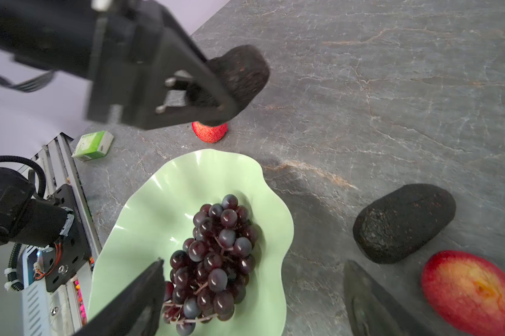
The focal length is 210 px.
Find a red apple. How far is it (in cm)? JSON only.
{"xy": [470, 293], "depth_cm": 14.2}
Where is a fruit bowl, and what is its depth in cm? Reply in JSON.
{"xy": [207, 174], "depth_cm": 27.6}
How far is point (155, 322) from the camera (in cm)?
8.8
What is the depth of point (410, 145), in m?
0.250
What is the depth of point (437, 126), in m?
0.250
